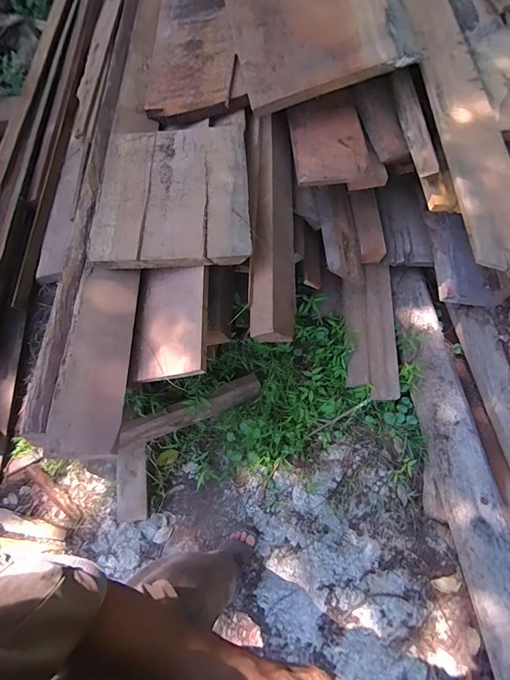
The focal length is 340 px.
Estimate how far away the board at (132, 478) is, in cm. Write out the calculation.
Opposite edges: (131, 445), (132, 522)
Real size ≈ 26.4 cm
Size in pixels = √((132 - 131)² + (522 - 445)²) = 77 px
Depth = focal length · real size / size in pixels = 340 · 26.4 / 77 = 116.6 cm
